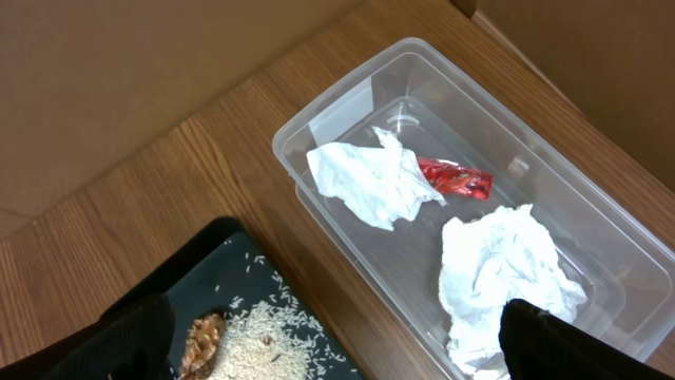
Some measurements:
Input: gripper aperture needed for the red wrapper seen at (454,178)?
Output: ~32 millimeters
Input: The red wrapper seen at (454,178) is how far from the camera?
Output: ~366 millimeters
Input: The red wrapper seen at (454,178), length end to end?
Output: ~72 millimeters
